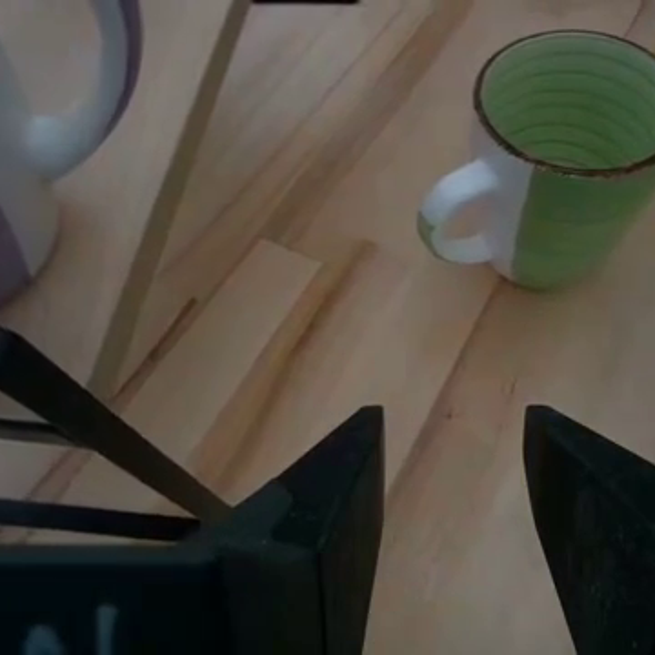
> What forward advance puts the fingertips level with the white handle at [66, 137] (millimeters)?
Approx. 41 millimeters.
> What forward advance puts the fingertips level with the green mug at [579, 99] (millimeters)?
Approx. 198 millimeters.
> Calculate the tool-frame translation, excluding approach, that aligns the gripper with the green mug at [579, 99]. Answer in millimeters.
Right 69 millimeters and up 65 millimeters.
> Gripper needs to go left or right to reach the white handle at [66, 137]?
Left.
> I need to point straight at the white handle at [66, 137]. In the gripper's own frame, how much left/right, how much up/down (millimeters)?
Left 87 millimeters and up 52 millimeters.
